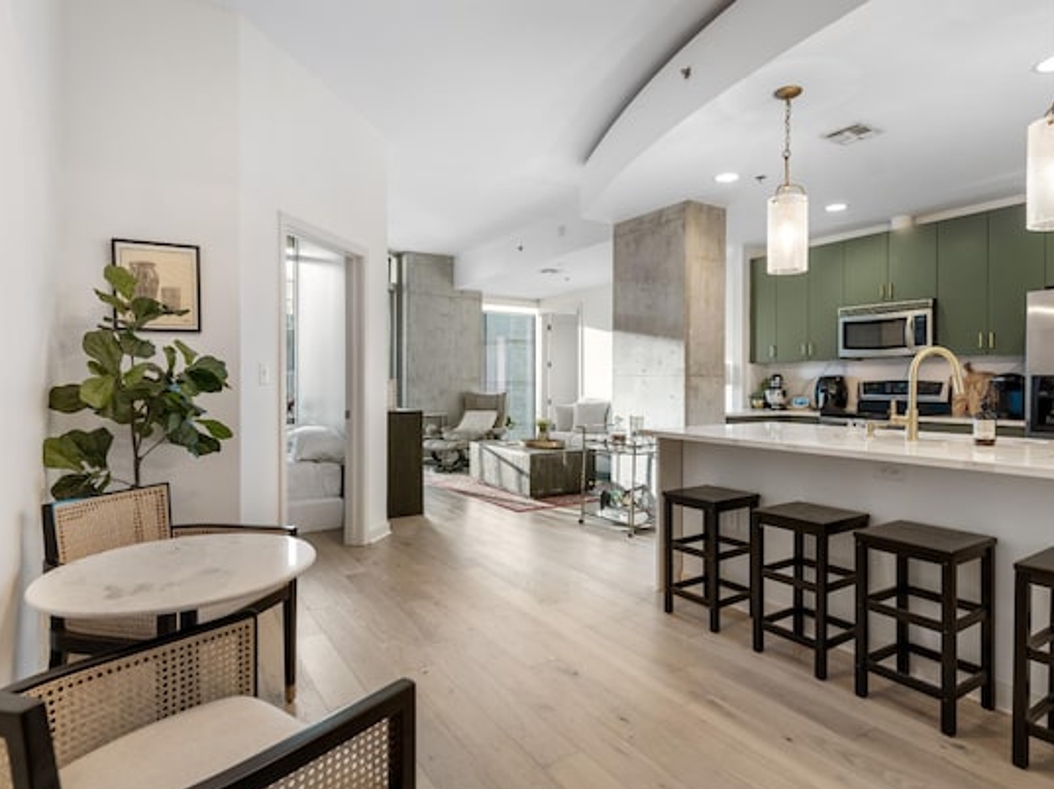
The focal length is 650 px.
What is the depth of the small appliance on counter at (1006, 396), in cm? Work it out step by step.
Opposite edges: (1009, 372), (1009, 420)
Actual size: about 36.0 cm
Size in the image = 420 - 372 = 48 px
Distance from the camera = focal length * actual size / size in the image = 650 * 36.0 / 48 = 487.5 cm
